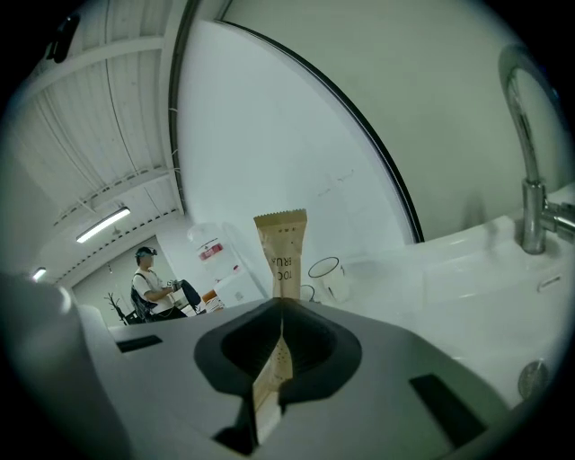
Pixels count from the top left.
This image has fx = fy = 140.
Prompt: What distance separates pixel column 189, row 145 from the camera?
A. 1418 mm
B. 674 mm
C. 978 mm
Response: C.

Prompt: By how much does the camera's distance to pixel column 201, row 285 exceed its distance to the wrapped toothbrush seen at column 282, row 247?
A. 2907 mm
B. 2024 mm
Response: A.

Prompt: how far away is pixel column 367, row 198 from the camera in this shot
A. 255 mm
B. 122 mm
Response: A.

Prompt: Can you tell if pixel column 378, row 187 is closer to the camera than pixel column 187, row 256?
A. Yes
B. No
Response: A.

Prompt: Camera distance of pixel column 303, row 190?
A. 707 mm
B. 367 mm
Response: B.

